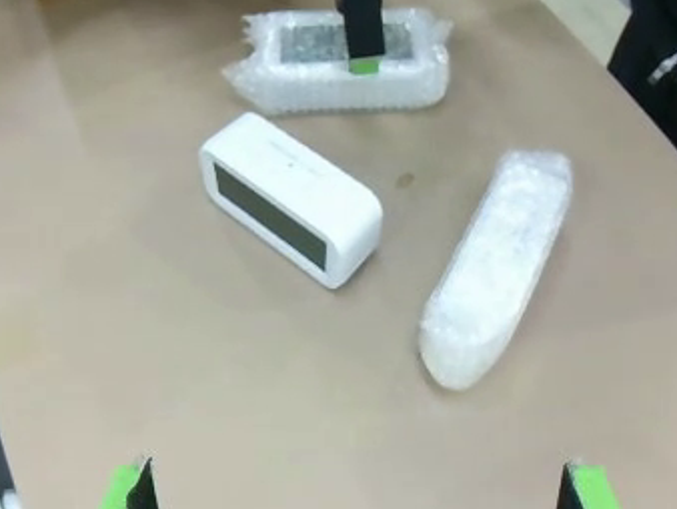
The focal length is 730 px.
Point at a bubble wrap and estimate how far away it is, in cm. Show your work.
Position in the image: (481, 297)
Endpoints: (457, 248), (534, 286)
Span in the image = sqrt((534 - 457)**2 + (286 - 248)**2) = 86 px
Actual span ~ 5.4 cm
Distance from the camera = focal length * actual span / span in the image = 730 * 5.4 / 86 = 45.8 cm
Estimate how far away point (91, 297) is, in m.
0.52
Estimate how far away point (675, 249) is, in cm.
53.7
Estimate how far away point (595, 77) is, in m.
0.63
